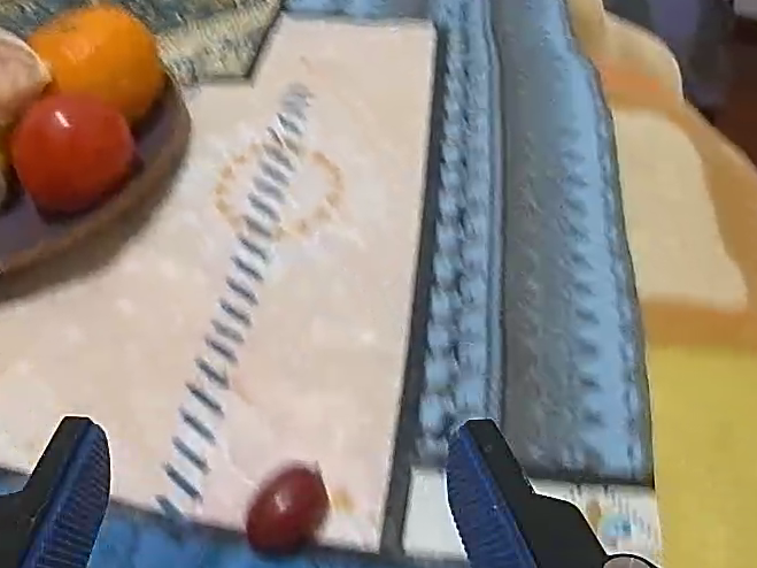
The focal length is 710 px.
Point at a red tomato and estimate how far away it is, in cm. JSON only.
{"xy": [72, 150], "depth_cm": 25.6}
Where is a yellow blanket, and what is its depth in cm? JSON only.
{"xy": [732, 399], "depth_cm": 22.3}
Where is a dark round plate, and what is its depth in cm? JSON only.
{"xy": [123, 181], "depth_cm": 27.6}
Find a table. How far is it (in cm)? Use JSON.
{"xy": [327, 215], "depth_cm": 28.2}
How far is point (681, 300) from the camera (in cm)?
24.7
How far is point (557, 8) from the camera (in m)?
0.40
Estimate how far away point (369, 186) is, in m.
0.29
